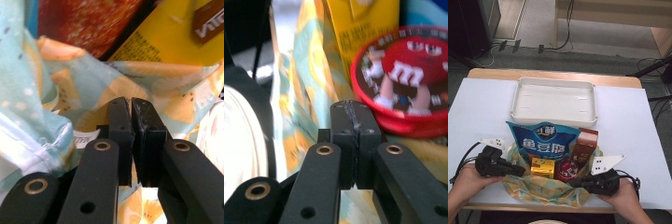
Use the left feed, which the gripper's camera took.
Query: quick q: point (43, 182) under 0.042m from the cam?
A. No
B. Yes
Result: A
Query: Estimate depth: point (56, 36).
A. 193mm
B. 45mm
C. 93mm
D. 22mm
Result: C
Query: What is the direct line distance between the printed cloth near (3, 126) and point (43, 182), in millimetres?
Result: 20mm
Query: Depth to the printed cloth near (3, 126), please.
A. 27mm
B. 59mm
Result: B
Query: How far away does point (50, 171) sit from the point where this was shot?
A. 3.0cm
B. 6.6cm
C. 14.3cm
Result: B
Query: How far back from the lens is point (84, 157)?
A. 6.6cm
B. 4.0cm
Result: A
